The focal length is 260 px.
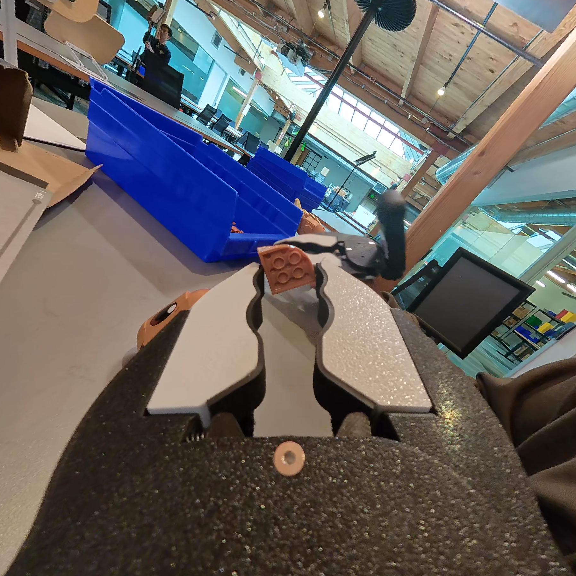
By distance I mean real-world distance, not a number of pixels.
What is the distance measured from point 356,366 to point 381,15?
2025mm

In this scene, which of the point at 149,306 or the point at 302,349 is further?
the point at 302,349

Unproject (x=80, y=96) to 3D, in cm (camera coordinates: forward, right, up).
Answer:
(151.5, -122.2, 113.1)

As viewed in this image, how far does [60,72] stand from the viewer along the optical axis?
138.7 cm

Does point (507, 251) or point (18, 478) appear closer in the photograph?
point (18, 478)

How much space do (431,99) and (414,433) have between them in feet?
21.64

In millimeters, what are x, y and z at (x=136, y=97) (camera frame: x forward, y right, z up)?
(1742, -1029, 1296)

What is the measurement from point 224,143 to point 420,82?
4.16m

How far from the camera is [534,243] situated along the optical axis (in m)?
3.49

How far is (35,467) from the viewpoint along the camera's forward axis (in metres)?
0.11

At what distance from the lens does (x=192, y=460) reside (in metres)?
0.05

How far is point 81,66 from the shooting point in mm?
1395

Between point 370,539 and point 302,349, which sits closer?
point 370,539

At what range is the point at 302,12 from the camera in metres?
4.53

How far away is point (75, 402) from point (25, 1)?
3.88 meters

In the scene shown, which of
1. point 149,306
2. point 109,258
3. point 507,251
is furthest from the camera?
point 507,251

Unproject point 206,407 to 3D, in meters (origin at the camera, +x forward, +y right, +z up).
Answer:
(0.063, -0.020, -0.029)

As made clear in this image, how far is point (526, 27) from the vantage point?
265.3 cm

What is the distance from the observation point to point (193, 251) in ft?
1.09

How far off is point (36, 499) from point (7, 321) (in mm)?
101

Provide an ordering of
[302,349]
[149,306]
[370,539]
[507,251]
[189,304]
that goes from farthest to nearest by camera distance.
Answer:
[507,251], [302,349], [149,306], [189,304], [370,539]

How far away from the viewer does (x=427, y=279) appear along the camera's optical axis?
5.520 ft

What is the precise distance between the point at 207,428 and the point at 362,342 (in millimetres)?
50
